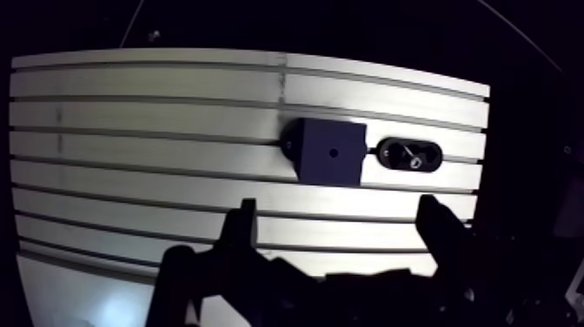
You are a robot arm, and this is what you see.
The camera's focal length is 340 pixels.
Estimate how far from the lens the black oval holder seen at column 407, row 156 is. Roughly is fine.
43 cm
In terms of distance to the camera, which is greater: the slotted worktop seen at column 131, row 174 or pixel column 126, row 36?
Pixel column 126, row 36
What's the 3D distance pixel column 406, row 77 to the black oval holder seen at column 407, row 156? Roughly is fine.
11 cm
